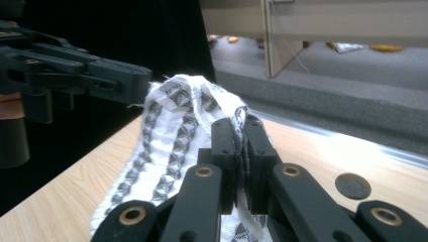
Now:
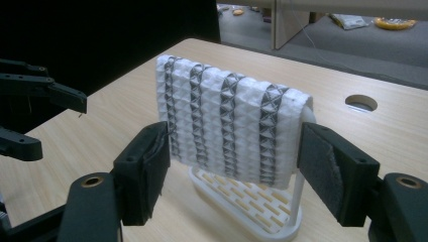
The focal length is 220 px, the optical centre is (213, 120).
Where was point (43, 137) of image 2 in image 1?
[12, 226]
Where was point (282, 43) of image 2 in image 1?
[277, 70]
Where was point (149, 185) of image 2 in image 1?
on the gripper
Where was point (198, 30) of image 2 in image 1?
[191, 65]
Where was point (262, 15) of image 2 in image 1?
[257, 41]
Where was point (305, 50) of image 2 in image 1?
[301, 77]
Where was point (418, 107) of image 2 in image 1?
[417, 193]
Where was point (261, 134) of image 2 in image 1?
out of view
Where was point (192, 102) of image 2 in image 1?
out of view
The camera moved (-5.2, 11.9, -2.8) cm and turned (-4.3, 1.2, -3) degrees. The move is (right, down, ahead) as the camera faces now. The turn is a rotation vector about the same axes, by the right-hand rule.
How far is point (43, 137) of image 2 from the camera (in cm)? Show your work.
Match in image 1: (12, 226)
Lens distortion: small
Without the rotation = (12, 226) rotated by (4.3, -1.2, 3) degrees = (5, 198)
Shift in y = 198 − 137 = 61 px
Pixels from centre = 198 − 120 = 78 px
Depth = (focal length × move down − pixels from centre × move ahead) ÷ shift = (220 × 11.9 − 78 × (-2.8)) ÷ 61 = (2618 − (-218.4)) ÷ 61 = 2836.4 ÷ 61 = 46.5 cm
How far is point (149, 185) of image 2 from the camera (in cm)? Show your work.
Match in image 1: it moves with the camera, so can't triangulate
Depth ≈ 7.3 cm
